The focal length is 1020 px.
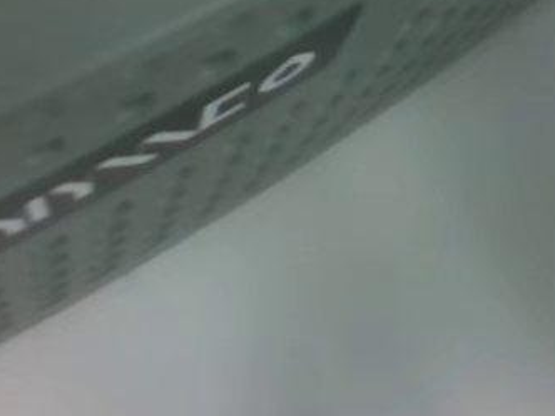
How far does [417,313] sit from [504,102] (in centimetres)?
5.7

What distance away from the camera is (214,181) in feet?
0.551

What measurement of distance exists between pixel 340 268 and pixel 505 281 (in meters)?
0.040

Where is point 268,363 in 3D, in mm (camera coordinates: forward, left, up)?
(221, 2, -34)

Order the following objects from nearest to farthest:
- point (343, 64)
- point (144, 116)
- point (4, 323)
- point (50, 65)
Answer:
point (50, 65) < point (144, 116) < point (343, 64) < point (4, 323)

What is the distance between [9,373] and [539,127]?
5.34 inches

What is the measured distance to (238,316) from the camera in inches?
8.74

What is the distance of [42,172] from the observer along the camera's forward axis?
4.22 inches

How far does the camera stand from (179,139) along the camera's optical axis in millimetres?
127

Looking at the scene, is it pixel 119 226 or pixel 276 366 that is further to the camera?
pixel 276 366

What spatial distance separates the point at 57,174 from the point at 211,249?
115mm

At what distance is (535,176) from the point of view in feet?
0.803

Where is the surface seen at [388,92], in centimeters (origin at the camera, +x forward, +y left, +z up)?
(20.0, -2.2, 2.3)

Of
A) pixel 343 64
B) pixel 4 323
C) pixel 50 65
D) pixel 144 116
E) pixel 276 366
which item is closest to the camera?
pixel 50 65

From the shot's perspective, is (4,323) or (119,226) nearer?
(119,226)

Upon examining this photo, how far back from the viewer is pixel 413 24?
15.3 centimetres

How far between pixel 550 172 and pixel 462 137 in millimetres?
23

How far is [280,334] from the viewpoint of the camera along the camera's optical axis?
22.3 centimetres

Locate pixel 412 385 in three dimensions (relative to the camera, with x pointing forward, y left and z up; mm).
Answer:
(226, -30, -39)

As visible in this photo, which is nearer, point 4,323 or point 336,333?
point 4,323

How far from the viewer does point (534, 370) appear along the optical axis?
0.233m

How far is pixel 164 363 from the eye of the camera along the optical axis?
0.216m
